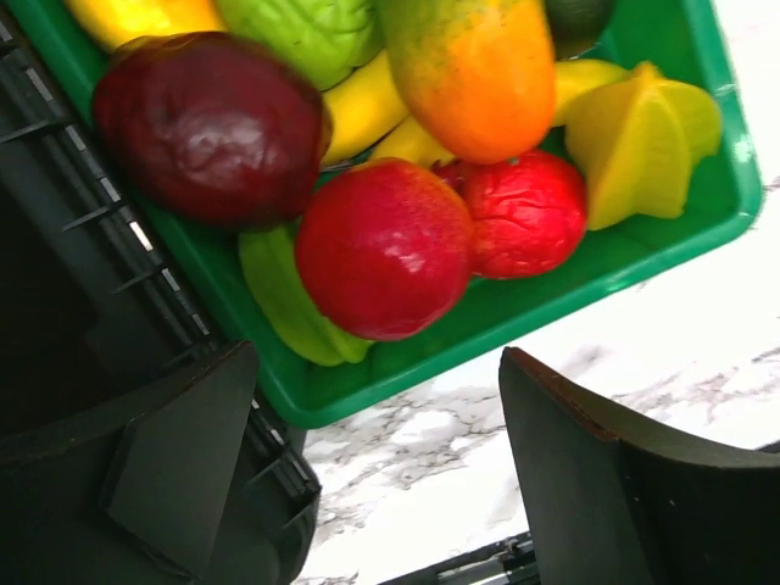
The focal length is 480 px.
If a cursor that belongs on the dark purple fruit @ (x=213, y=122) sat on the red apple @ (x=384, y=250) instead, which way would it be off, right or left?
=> Right.
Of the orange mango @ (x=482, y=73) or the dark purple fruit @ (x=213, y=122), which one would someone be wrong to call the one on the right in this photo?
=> The dark purple fruit.
